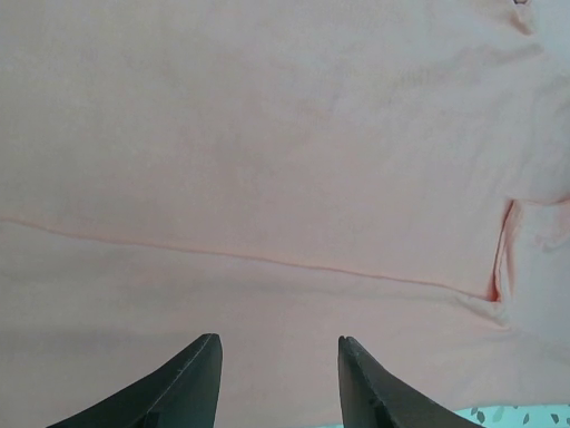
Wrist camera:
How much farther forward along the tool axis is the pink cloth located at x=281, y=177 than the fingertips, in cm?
14.2 cm forward.
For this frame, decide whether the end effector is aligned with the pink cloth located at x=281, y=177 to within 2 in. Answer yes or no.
yes
